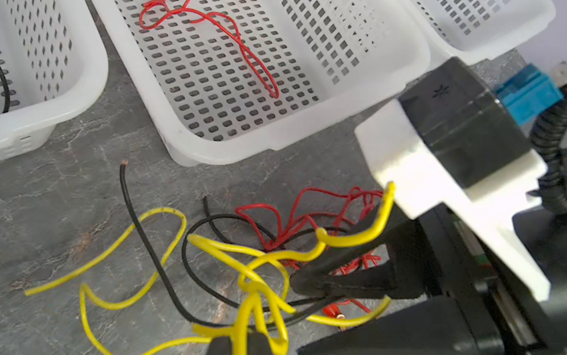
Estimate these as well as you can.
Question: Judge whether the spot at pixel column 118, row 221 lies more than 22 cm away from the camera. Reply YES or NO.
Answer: YES

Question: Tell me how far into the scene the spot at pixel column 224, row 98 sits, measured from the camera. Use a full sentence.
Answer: The depth of the spot at pixel column 224, row 98 is 36.0 cm.

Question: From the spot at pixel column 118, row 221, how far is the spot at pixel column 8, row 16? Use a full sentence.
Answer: The vector from the spot at pixel column 118, row 221 to the spot at pixel column 8, row 16 has a length of 18.5 cm.

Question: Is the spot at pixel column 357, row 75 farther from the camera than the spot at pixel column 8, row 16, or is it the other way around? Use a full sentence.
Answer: Between the spot at pixel column 357, row 75 and the spot at pixel column 8, row 16, the greater distance from the camera belongs to the spot at pixel column 357, row 75.

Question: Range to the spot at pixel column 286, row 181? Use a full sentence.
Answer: From where the picture was taken, the spot at pixel column 286, row 181 is about 36.6 cm away.

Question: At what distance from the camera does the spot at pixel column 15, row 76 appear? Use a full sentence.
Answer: In camera coordinates, the spot at pixel column 15, row 76 has a depth of 27.7 cm.

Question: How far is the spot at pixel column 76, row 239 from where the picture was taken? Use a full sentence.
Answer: In this image, the depth of the spot at pixel column 76, row 239 is roughly 26.7 cm.

